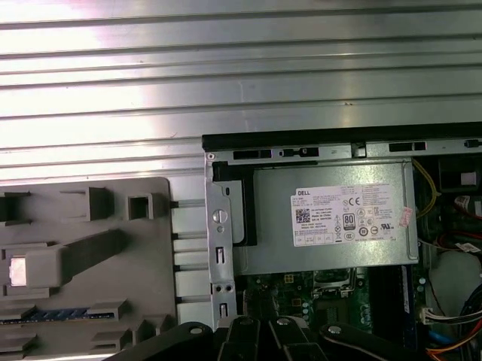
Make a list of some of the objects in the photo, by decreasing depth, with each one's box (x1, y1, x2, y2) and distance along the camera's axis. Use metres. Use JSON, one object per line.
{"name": "green circuit board", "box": [246, 268, 371, 332], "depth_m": 0.355}
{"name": "green circuit board", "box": [412, 252, 431, 309], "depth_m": 0.353}
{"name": "blue RAM module", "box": [0, 308, 114, 325], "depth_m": 0.345}

